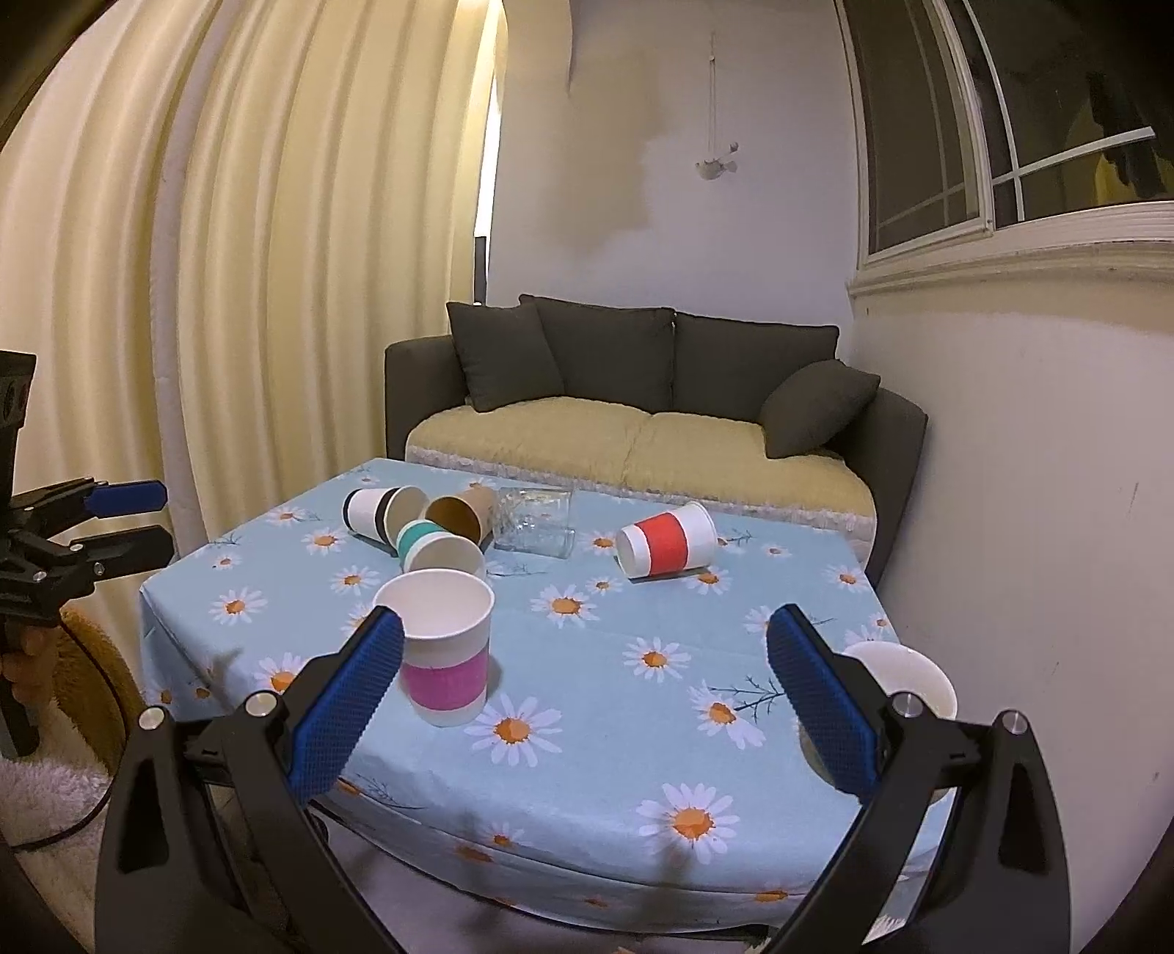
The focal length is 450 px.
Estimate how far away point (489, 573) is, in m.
0.456
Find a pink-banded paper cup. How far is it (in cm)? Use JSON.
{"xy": [446, 607], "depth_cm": 27.0}
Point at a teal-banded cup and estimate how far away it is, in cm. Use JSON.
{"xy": [425, 544], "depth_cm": 36.5}
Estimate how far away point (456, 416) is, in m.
1.158
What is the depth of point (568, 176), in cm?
142.8
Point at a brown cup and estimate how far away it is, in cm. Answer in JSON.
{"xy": [467, 514], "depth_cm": 47.6}
